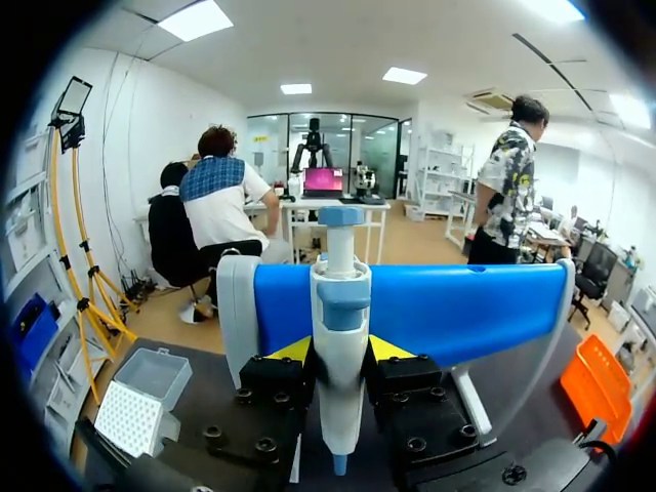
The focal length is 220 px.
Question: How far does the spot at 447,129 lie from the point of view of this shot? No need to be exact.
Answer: about 359 centimetres

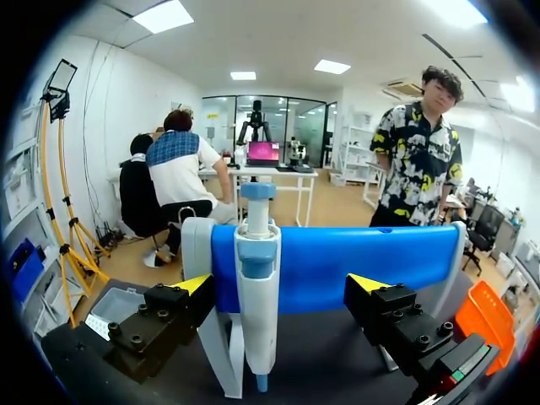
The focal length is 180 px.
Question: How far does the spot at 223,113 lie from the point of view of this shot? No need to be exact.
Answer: about 475 centimetres

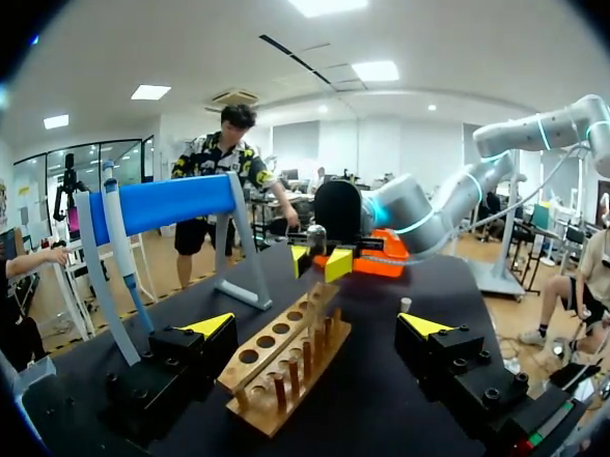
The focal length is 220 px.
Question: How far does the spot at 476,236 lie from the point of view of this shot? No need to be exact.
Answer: about 355 centimetres

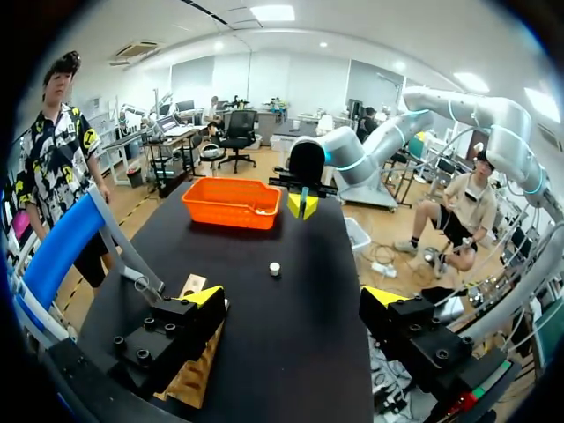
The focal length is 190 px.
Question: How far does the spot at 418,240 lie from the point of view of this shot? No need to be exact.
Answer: about 150 centimetres

